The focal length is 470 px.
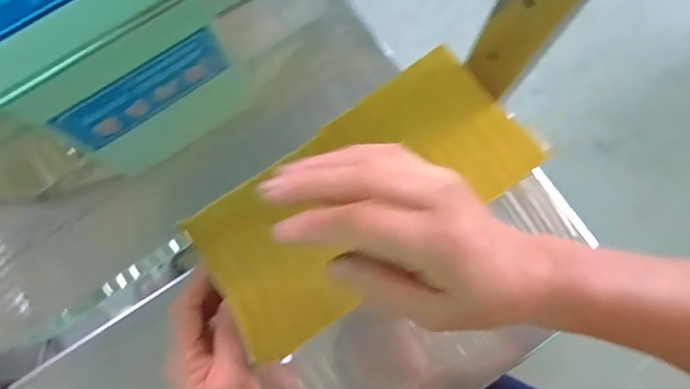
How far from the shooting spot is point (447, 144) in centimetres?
34.7

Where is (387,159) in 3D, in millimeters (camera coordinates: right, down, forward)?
(23, -19, 254)

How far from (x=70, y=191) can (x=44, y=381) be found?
60.4cm

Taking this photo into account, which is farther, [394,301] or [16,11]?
[16,11]

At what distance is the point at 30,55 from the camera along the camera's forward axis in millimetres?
523

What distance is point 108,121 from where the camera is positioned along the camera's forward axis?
663 millimetres

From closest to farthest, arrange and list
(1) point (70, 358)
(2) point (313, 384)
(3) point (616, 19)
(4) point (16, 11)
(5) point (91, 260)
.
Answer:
(4) point (16, 11), (1) point (70, 358), (2) point (313, 384), (5) point (91, 260), (3) point (616, 19)

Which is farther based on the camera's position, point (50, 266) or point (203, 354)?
point (50, 266)

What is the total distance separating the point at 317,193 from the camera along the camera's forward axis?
240 mm

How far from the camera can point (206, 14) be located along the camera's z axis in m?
0.624

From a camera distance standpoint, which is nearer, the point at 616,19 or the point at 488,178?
the point at 488,178

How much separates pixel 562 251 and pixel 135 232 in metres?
1.022

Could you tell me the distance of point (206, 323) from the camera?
1.126ft

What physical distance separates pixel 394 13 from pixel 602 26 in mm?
596

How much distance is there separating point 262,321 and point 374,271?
0.376ft

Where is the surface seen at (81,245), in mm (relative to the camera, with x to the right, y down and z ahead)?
(-547, 105, 983)

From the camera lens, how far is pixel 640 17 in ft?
4.463

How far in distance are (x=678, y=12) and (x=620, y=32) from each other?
180 mm

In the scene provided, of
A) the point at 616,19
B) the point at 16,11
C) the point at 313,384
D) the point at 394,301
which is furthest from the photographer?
the point at 616,19

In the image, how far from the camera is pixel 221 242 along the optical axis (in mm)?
330

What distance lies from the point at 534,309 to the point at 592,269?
4.7cm

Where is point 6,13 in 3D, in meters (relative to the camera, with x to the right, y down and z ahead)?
(-0.313, -0.167, 0.438)

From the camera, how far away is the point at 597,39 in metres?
1.356
